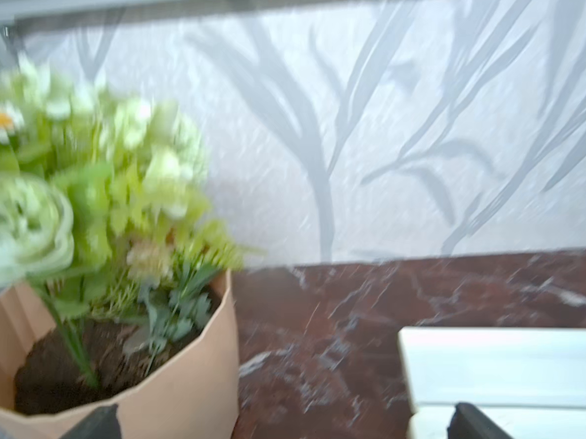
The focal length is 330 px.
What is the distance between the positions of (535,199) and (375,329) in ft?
1.076

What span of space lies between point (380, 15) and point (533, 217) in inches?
15.19

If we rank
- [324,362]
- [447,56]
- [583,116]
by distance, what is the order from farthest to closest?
1. [583,116]
2. [447,56]
3. [324,362]

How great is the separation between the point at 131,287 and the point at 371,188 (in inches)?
15.03

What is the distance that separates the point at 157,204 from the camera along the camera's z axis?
20.3 cm

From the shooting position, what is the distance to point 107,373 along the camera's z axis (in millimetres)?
260

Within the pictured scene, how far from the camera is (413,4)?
1.349 feet

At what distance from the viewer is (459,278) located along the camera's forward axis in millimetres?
512

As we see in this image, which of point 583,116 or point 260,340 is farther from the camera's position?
point 583,116

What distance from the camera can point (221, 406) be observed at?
0.279m

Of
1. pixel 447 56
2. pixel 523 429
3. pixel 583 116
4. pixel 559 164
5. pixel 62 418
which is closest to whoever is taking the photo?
pixel 62 418

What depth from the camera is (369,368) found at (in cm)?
39.8

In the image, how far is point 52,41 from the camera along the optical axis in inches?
16.53

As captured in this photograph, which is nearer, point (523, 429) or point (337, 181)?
point (523, 429)

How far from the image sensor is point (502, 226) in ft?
1.822

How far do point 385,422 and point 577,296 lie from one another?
1.099ft

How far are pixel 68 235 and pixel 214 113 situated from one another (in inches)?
13.05

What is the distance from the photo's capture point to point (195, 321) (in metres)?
0.259

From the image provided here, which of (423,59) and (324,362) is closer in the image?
(324,362)

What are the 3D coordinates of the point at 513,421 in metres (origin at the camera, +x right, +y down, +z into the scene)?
(0.176, 0.152, 0.265)

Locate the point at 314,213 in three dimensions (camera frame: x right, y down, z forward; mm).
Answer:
(34, -8, 545)

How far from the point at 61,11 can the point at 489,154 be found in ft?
1.916

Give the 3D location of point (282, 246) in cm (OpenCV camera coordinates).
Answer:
(-1.9, 4.5, 57.4)
